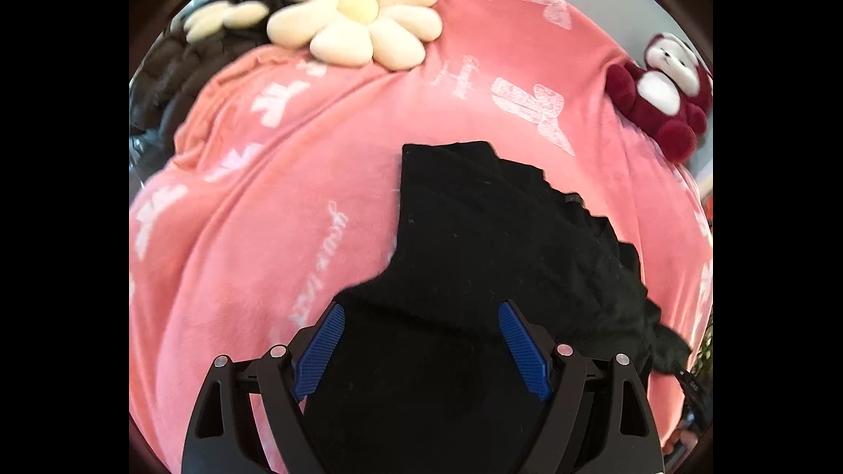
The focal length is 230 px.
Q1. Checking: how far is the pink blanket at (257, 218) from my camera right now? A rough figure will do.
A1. 155 mm

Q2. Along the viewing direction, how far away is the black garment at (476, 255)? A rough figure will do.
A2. 154 mm

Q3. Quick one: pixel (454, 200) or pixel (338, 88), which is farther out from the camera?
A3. pixel (338, 88)

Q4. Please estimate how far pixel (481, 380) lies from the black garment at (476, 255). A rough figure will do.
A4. 84 mm

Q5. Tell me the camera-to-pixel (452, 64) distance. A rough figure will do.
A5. 467 mm

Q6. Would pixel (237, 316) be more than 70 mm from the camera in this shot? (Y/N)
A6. Y

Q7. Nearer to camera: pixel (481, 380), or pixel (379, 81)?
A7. pixel (481, 380)

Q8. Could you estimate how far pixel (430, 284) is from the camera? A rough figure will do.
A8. 136 mm

